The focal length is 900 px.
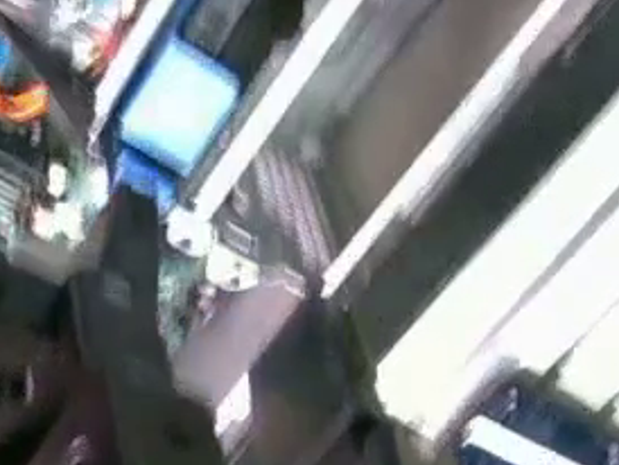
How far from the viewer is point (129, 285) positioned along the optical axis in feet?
0.366

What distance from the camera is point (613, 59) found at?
22.9 cm

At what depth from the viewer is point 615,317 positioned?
18.44 inches

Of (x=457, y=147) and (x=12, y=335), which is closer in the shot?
(x=12, y=335)

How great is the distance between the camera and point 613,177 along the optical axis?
1.440 feet

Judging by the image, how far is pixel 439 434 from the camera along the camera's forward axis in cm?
48.3

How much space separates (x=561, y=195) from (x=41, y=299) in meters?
0.365

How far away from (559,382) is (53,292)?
1.351 feet

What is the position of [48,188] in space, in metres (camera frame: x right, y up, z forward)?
(-0.110, 0.019, 0.371)

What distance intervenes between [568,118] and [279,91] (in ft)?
0.233

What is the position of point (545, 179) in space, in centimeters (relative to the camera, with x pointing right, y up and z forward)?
(5.8, 1.2, 23.9)

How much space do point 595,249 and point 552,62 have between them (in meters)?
0.241

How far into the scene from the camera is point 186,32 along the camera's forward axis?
23.5 cm

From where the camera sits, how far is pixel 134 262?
119 millimetres

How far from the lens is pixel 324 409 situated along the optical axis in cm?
12.5

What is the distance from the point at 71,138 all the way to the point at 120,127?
14.6 cm

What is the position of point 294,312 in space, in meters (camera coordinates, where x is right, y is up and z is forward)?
(-0.003, -0.013, 0.146)

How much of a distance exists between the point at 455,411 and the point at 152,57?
302mm

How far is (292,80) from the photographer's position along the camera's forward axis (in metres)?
0.242
